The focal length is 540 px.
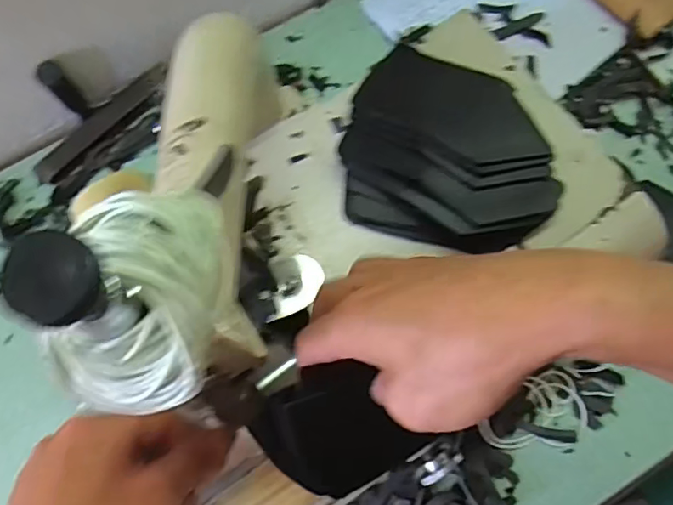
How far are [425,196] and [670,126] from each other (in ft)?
1.183

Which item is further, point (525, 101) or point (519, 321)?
point (525, 101)

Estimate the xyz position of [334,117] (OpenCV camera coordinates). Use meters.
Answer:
(-0.001, -0.094, 0.379)

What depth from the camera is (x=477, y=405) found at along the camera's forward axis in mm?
199

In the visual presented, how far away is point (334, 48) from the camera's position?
0.576 meters

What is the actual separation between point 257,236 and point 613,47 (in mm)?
445

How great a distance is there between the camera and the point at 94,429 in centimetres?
26.0

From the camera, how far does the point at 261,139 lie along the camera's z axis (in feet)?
1.248

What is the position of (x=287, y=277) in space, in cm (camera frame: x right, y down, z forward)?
(-3.1, 1.6, 34.8)

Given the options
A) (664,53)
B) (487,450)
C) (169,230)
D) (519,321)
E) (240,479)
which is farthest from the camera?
(664,53)

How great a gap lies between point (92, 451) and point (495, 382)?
18.6 cm

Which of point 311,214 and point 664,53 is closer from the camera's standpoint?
point 311,214

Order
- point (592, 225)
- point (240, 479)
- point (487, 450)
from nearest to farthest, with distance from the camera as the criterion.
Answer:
point (240, 479) → point (592, 225) → point (487, 450)

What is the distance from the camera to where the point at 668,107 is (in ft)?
1.813

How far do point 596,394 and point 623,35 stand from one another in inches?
14.45

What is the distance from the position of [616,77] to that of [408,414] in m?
0.493

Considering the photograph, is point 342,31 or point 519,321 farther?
point 342,31

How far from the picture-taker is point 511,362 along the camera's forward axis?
18.8cm

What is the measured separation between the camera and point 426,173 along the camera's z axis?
0.338 meters

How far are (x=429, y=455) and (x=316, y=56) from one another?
0.407 metres

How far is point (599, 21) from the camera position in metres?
0.569

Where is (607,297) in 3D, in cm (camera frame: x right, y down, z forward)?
(8.6, 1.5, 17.3)

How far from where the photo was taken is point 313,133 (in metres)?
0.379
